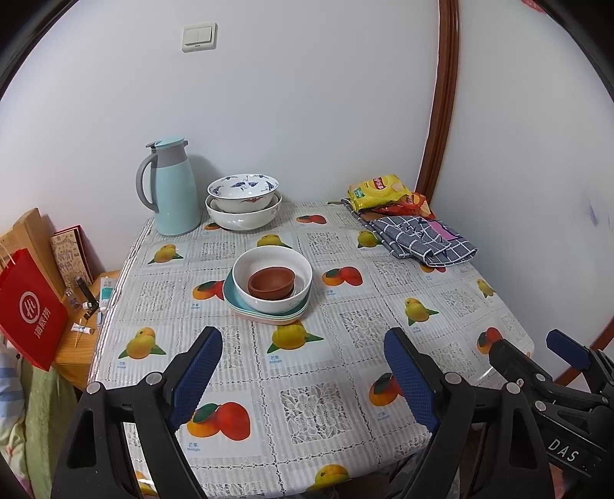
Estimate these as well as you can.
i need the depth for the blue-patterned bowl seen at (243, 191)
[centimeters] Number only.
62.8
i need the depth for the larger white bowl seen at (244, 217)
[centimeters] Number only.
50.5
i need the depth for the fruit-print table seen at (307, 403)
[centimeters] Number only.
27.1
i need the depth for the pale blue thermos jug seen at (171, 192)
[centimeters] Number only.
47.0
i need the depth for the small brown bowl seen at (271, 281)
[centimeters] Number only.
36.0
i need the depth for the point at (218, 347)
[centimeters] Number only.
11.3
